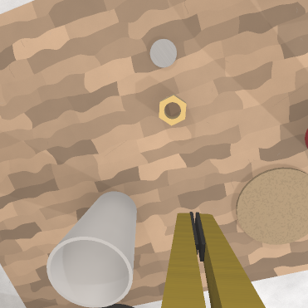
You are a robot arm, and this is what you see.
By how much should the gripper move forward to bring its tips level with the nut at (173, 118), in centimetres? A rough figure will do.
18 cm
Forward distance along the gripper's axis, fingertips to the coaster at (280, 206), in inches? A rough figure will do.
7 in
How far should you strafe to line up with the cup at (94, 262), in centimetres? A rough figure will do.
Left: 8 cm
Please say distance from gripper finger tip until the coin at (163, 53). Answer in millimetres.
202 mm
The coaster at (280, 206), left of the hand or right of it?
Right
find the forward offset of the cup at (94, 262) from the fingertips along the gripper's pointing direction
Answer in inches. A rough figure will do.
5 in
